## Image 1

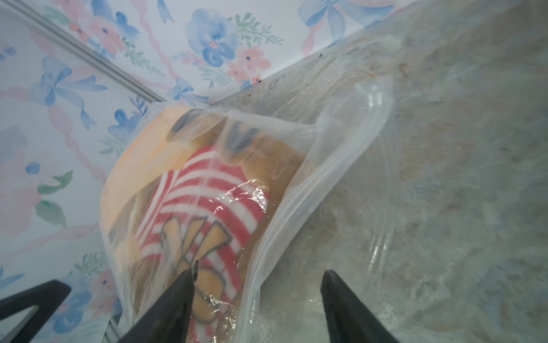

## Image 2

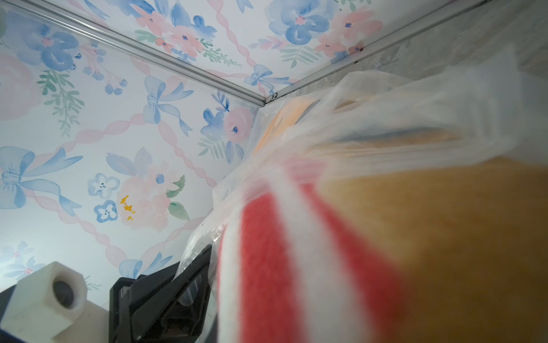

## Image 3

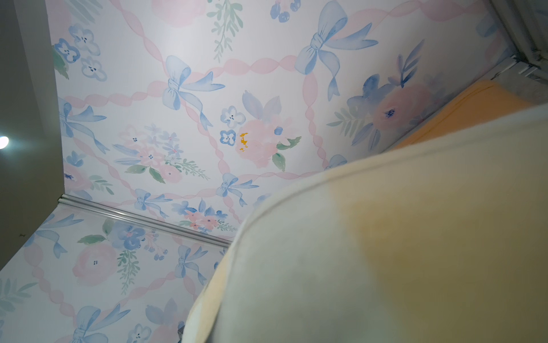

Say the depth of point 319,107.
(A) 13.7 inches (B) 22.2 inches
(B)
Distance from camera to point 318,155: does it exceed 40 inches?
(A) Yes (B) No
(B)
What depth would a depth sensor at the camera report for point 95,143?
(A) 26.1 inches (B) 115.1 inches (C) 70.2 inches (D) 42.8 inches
(A)
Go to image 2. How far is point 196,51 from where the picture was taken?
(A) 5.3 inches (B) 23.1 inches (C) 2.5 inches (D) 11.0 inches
(B)
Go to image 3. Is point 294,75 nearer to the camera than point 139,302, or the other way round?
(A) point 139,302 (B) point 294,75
(B)
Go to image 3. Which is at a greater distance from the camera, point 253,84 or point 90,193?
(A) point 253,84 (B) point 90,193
(B)
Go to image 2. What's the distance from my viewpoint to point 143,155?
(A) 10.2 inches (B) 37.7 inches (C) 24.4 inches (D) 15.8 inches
(C)
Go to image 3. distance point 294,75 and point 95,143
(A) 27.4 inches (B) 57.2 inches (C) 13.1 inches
(A)
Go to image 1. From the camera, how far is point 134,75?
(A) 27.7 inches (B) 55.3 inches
(A)
